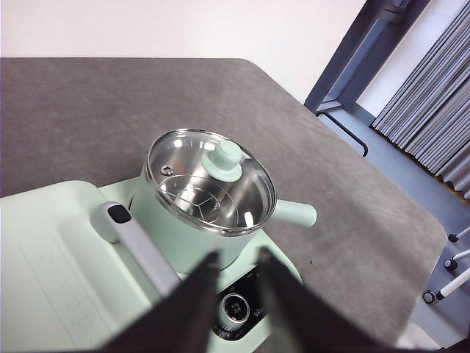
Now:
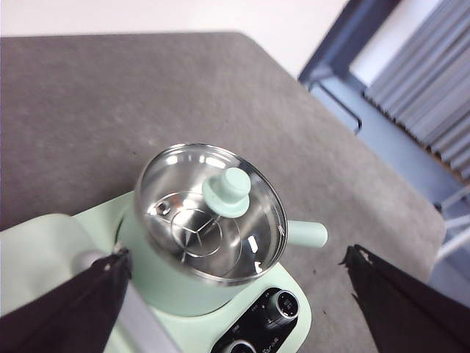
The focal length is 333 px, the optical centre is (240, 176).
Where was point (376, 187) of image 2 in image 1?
[374, 195]
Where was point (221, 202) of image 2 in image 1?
[217, 169]
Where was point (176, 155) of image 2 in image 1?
[180, 139]
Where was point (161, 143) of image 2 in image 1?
hidden
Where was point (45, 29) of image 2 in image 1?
[74, 52]
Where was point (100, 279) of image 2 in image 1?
on the gripper
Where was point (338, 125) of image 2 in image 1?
[337, 140]
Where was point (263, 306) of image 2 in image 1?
[257, 275]
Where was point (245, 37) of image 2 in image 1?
[250, 63]
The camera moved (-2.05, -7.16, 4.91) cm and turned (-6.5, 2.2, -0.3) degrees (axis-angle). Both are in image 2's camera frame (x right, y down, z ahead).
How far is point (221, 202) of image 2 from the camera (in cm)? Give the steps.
Match in image 1: (217, 169)
Lens distortion: small
Without the rotation = (217, 169) rotated by (6.5, -2.2, 0.3) degrees = (204, 131)
Disparity in y = 131 - 202 = -71 px
Pixels from centre = 131 - 176 = -45 px
Depth = (focal length * move down - pixels from centre * move ahead) / disparity = (333 * (-7.16) - (-45) * 4.91) / (-71) = (-2384.28 - (-220.95)) / (-71) = -2163.33 / (-71) = 30.5 cm
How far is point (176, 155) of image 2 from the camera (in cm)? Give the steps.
Match in image 1: (180, 139)
Lens distortion: small
Without the rotation = (180, 139) rotated by (6.5, -2.2, 0.3) degrees = (166, 99)
Disparity in y = 99 - 155 = -56 px
Pixels from centre = 99 - 176 = -77 px
Depth = (focal length * move down - pixels from centre * move ahead) / disparity = (333 * (-7.16) - (-77) * 4.91) / (-56) = (-2384.28 - (-378.07)) / (-56) = -2006.21 / (-56) = 35.8 cm
